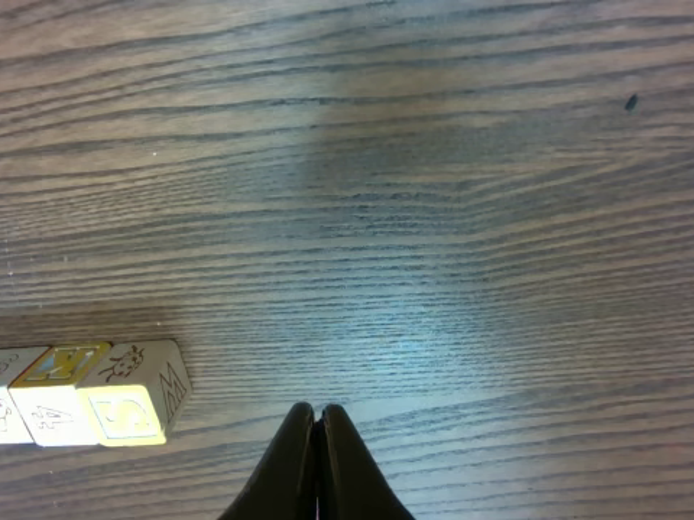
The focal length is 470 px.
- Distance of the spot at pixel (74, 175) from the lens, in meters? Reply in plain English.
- The z-distance from the camera to the spot at pixel (74, 175) is 0.168 meters.
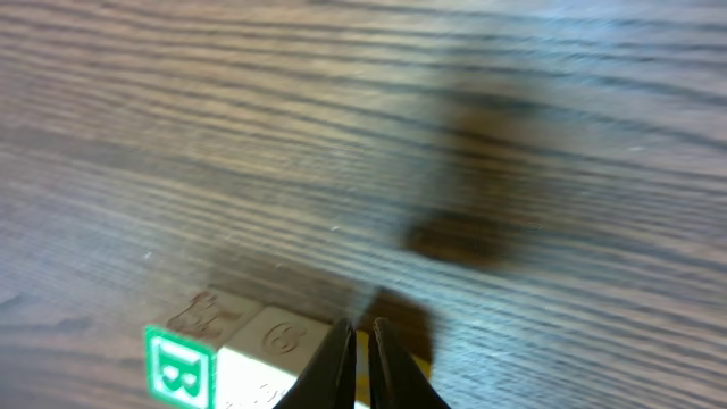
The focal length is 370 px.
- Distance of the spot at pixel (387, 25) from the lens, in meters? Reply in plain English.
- The z-distance from the camera to the spot at pixel (387, 25) is 0.106 meters.
